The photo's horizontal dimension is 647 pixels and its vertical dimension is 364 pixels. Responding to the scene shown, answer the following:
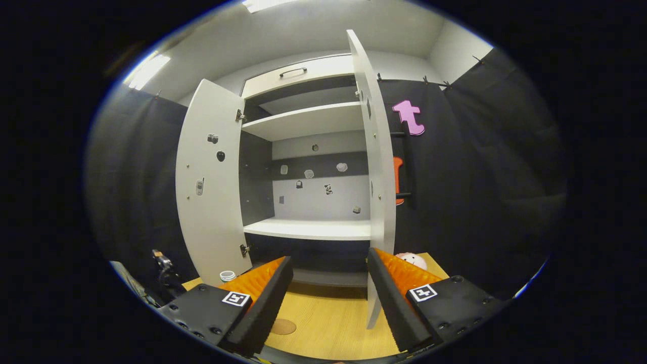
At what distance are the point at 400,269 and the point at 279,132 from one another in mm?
726

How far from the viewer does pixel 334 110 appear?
49.6 cm

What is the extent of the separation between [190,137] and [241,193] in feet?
1.064

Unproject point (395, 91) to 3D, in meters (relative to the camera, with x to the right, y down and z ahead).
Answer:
(0.489, -0.734, 0.858)

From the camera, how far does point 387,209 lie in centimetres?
20.1

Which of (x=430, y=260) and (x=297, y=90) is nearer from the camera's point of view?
(x=297, y=90)

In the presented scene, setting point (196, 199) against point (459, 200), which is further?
point (459, 200)

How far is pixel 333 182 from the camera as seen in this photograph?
30.64 inches

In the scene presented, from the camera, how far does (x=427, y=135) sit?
0.808m

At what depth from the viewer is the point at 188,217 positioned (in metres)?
0.325

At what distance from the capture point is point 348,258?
0.691 meters

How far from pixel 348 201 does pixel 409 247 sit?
0.550 m

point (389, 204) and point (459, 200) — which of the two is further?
point (459, 200)

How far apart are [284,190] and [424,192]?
80.5 centimetres

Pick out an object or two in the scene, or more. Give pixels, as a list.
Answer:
- coaster [283, 326]
- pink soft toy [412, 260]

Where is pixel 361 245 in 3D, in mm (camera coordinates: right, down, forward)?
(193, 354, 772)

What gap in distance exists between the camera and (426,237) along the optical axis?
81.1cm

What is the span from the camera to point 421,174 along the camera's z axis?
826 millimetres
